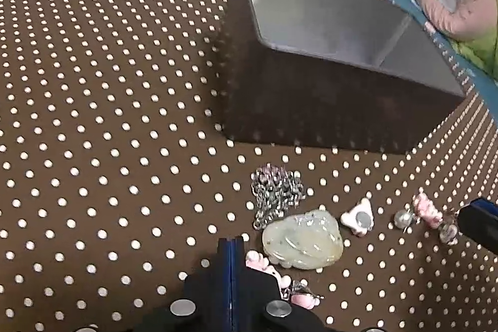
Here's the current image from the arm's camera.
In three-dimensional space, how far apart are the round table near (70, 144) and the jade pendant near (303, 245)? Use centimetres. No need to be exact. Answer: 13cm
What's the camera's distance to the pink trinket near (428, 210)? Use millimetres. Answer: 181mm
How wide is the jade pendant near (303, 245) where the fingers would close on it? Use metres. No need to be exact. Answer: 0.03m
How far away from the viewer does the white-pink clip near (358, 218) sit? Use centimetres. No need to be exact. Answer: 16cm
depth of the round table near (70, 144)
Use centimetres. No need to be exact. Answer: 15cm
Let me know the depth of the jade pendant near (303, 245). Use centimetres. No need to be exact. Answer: 15cm
